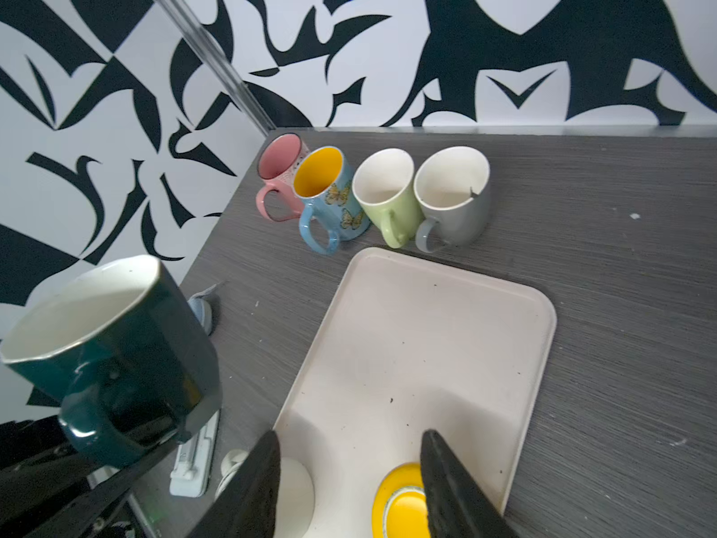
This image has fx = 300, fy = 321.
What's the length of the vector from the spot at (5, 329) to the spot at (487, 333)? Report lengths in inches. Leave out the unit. 30.2
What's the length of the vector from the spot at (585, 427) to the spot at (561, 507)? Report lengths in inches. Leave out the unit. 2.7
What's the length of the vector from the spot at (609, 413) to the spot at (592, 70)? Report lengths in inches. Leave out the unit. 14.5
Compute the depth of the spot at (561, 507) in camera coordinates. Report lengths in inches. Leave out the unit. 10.6
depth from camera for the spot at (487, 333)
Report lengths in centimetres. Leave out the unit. 35.1
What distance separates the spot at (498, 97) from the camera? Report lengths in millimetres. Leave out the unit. 460
